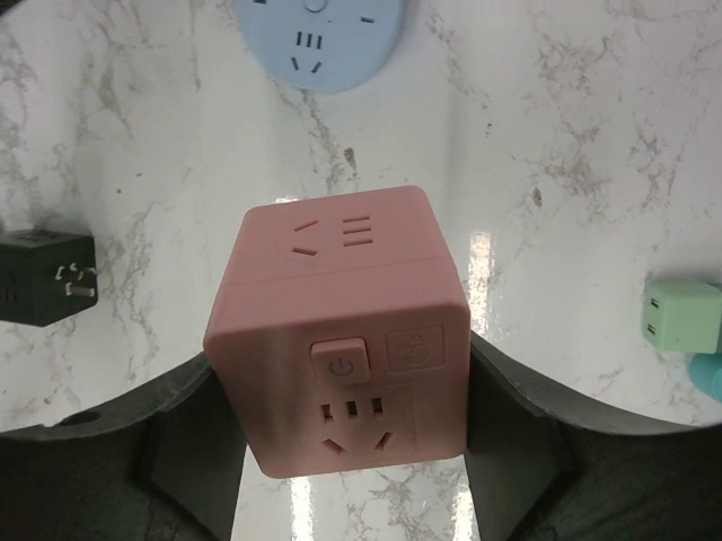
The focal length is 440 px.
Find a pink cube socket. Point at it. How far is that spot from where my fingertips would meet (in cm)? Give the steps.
Where the fingertips would meet: at (353, 333), depth ≈ 14.9 cm
Pink cube socket: at (336, 340), depth ≈ 9.9 cm
Forward = object depth - fingertip depth = 9.9 - 14.9 = -5.0 cm
Right of the fingertips ≈ -0.3 cm
Down from the fingertips ≈ -0.5 cm
Distance = √(forward² + right² + down²) = √((-5.0)² + (-0.3)² + (-0.5)²) = 5.0 cm
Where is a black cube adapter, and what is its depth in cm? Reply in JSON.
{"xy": [49, 275], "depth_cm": 31.6}
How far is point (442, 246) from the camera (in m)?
0.114
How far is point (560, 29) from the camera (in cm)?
26.7
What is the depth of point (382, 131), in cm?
29.8
